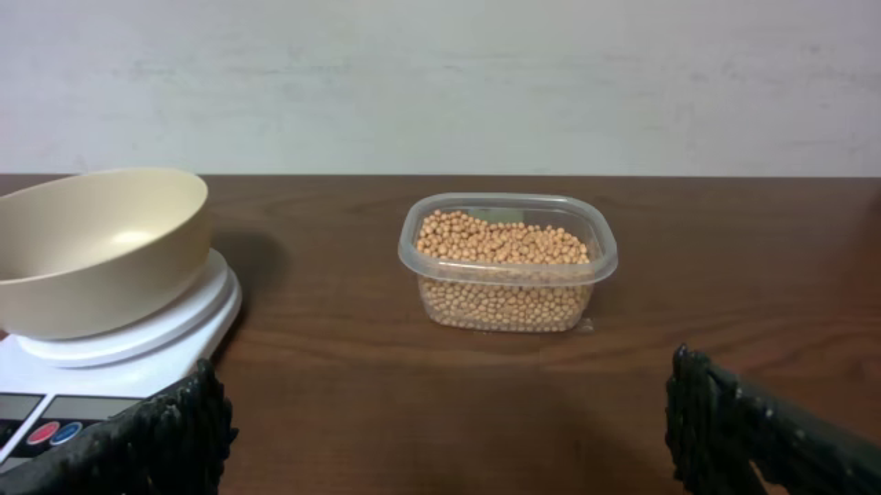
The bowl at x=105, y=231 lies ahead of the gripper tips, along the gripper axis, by 10.9 in.
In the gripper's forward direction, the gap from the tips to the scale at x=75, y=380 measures 5.9 in.
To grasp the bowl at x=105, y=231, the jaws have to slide left.
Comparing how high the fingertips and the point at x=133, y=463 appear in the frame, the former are higher.
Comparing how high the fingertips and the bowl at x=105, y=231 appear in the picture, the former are lower.
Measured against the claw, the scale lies left.
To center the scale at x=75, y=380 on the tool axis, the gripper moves 9.2 in to the left and 5.0 in down.
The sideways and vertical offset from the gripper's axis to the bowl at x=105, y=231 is 11.3 in to the left and 3.0 in down.
